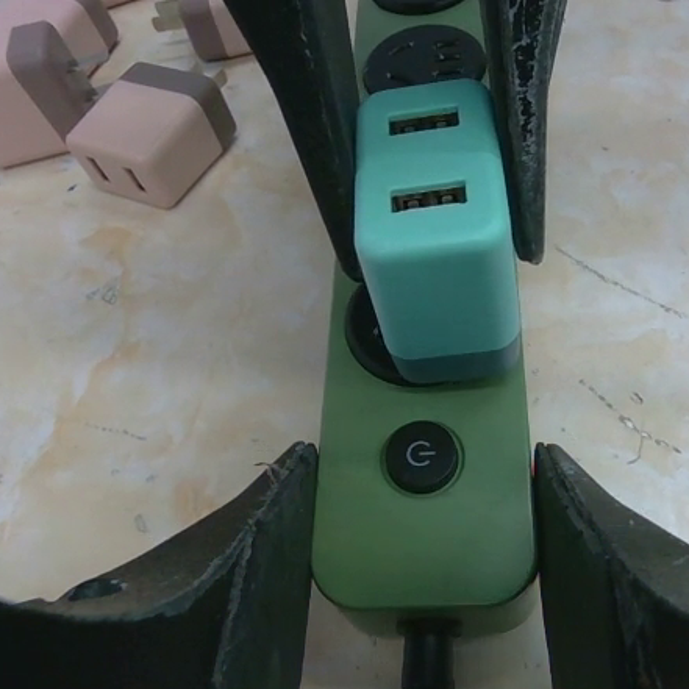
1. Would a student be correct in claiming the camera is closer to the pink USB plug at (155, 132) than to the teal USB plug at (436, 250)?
no
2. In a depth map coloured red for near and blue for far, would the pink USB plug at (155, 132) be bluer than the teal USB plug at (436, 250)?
yes
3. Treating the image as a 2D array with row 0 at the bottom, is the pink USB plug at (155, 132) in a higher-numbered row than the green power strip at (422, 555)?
yes
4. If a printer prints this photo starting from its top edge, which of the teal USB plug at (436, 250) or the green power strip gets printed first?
the teal USB plug
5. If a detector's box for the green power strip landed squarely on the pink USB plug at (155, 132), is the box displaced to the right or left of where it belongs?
left
